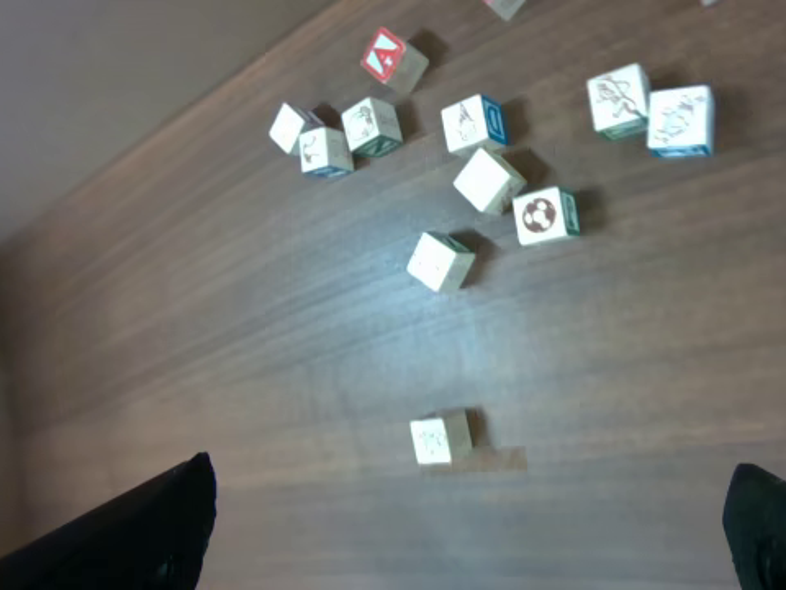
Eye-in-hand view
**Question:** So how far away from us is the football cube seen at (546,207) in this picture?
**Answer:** roughly 317 millimetres

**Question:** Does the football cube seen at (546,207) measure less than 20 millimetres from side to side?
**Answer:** no

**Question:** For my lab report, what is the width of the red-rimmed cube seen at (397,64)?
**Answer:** roughly 40 millimetres

